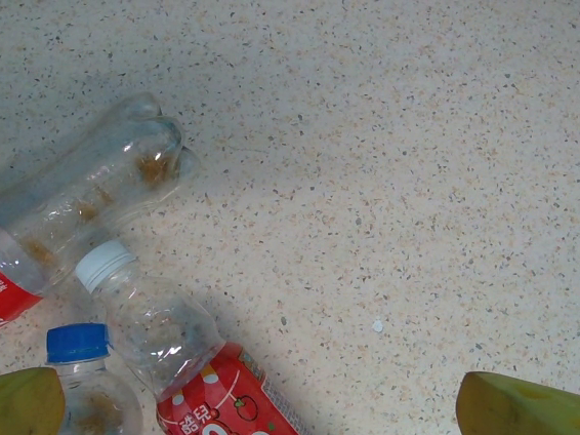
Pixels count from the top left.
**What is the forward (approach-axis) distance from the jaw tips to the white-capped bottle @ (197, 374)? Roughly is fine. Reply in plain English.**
8 centimetres more.

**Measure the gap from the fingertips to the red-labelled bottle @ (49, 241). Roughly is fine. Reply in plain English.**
16 centimetres in a straight line.

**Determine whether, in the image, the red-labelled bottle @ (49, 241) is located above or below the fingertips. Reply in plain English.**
The red-labelled bottle @ (49, 241) appears above the fingertips in the image.

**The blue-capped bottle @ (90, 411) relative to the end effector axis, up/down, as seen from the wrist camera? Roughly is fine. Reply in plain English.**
The blue-capped bottle @ (90, 411) is 9 centimetres down.

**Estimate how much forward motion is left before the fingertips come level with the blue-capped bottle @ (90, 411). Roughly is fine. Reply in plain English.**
About 7 centimetres along the axis.

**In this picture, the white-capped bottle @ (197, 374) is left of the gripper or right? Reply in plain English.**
Left, I think.

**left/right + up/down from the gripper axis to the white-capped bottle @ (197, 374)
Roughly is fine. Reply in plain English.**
You'd move 3 centimetres left and 7 centimetres down.

